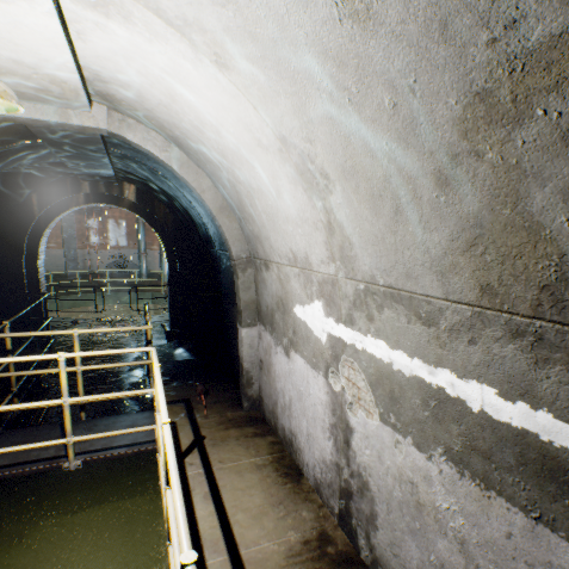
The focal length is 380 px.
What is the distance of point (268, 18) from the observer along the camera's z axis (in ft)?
5.93

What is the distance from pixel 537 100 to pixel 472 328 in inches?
38.4

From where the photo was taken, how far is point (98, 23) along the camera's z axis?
274cm

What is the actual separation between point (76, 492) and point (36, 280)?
7268mm

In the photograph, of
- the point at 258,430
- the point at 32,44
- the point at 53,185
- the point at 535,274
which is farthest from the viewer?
the point at 53,185

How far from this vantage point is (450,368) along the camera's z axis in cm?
190

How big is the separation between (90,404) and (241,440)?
189 inches

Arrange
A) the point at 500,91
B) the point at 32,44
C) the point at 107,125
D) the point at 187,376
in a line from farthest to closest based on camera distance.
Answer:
the point at 187,376 > the point at 107,125 > the point at 32,44 > the point at 500,91

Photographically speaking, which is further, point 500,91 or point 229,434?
point 229,434

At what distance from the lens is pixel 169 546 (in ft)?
8.89

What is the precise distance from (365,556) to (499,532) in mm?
1537

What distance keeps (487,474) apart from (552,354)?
0.74 metres

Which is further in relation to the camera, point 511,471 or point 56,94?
point 56,94

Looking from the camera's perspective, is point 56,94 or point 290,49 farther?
point 56,94

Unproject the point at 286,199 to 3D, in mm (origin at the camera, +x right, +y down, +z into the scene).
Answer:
(40, -683, 3258)

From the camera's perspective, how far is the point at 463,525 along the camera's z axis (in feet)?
6.12

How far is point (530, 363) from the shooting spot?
1.49 m

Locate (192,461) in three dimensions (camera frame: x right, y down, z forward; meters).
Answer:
(-1.02, 2.02, 4.27)

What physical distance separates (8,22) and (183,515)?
3075mm

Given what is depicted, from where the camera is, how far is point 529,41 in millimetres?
1068

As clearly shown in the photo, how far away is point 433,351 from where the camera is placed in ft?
6.60

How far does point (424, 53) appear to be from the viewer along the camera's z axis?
1.35 m

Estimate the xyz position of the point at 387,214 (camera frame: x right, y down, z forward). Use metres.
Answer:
(0.57, -0.37, 2.07)
